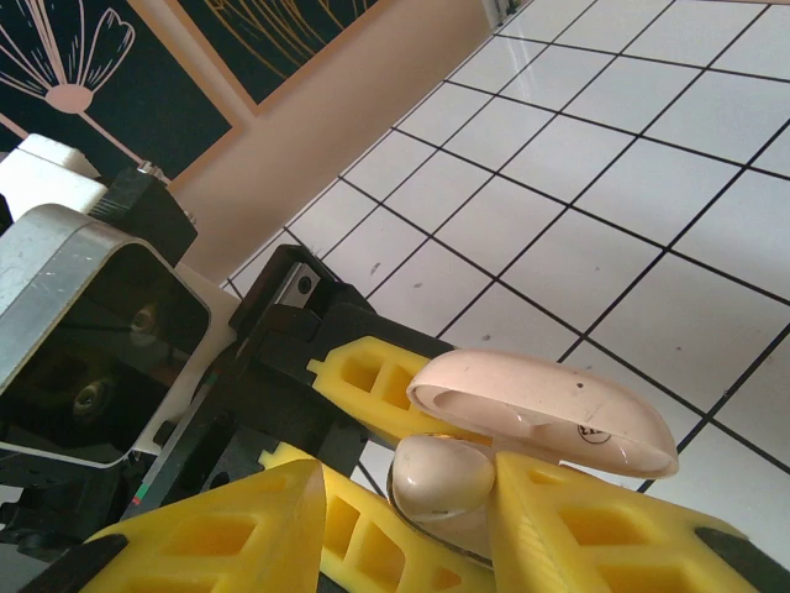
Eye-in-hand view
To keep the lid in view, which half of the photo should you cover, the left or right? left
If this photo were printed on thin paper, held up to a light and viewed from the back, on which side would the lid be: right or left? left
